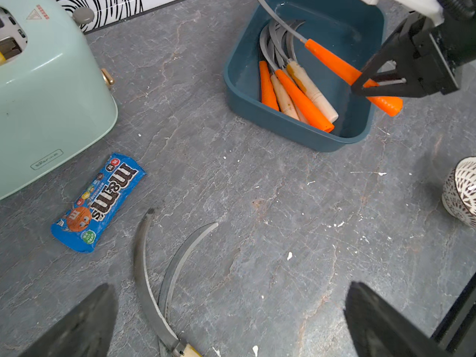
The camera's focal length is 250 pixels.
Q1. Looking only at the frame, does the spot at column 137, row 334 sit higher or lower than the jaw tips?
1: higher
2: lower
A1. 2

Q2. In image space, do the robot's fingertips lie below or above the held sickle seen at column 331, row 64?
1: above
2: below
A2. 2

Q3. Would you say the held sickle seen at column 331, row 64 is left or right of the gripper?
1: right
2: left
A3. 1

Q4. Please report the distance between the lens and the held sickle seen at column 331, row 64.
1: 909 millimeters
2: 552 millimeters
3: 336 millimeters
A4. 3

